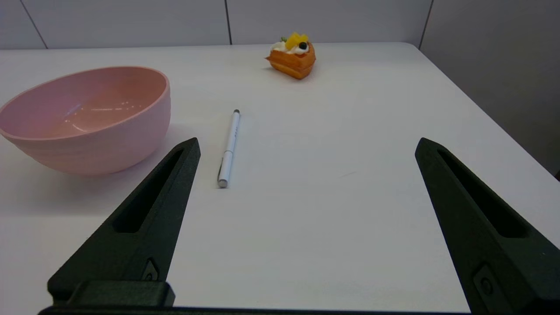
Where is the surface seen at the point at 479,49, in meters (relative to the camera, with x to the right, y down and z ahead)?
(0.409, -0.226, 0.575)

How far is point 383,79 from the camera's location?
45.8 centimetres

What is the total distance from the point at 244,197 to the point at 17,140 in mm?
179

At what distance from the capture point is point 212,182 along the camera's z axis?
27.3 cm

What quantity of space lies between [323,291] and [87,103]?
12.66 inches

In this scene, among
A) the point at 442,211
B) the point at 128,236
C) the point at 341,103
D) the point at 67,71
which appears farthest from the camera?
the point at 67,71

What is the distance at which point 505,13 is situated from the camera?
53.3cm

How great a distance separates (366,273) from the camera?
0.196 m

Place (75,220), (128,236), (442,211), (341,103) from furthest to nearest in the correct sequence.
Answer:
(341,103), (75,220), (442,211), (128,236)

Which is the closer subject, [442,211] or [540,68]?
[442,211]

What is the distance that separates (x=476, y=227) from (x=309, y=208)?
165mm

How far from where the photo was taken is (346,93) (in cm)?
41.8

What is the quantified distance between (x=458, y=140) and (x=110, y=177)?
377 mm

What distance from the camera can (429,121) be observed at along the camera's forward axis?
35.1 centimetres

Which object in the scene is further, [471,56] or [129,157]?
[471,56]

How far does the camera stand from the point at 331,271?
0.197 m

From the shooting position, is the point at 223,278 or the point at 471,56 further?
the point at 471,56

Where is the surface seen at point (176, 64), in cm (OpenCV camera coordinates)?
(-19.3, -17.7, 52.5)

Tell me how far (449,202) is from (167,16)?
0.624 m

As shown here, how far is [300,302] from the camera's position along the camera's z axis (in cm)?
18.1

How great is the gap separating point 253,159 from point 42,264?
189 millimetres

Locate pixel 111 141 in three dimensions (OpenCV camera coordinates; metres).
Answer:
(-0.143, -0.016, 0.237)

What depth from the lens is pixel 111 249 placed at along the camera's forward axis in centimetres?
7.0
